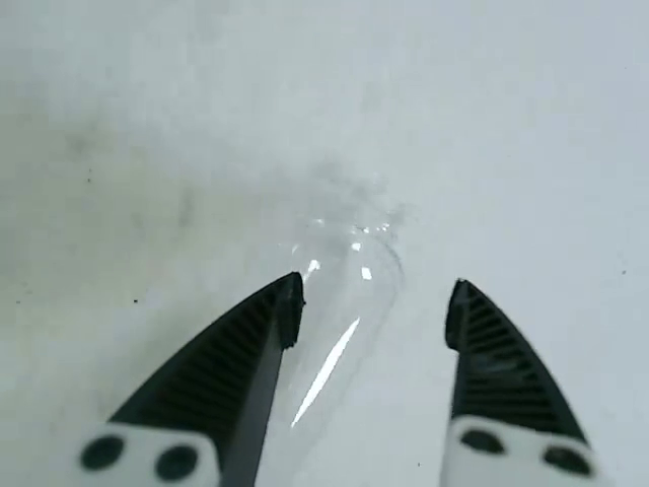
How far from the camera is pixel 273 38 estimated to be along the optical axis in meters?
0.181

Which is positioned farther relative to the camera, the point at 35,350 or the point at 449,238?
the point at 449,238

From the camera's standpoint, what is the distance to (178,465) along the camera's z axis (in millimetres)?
73

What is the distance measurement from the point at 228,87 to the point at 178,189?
0.143ft

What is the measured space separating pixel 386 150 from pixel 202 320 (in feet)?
0.345

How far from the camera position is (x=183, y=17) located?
0.544ft

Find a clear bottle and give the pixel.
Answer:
(340,294)

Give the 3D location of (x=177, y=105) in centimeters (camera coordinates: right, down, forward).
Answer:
(-5.6, -5.0, 16.5)

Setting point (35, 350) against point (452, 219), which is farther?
point (452, 219)

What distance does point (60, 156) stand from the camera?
0.492ft

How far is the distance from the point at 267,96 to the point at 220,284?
7.5cm

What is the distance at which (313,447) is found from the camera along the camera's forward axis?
0.619 ft

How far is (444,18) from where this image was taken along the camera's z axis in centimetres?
22.1

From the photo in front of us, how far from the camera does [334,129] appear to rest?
0.191 meters

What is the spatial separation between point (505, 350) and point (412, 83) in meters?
0.145

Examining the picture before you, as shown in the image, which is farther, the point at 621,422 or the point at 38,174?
the point at 621,422

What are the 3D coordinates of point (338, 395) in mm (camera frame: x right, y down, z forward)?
(2, 63, 192)

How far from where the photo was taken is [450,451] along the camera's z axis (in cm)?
7.6
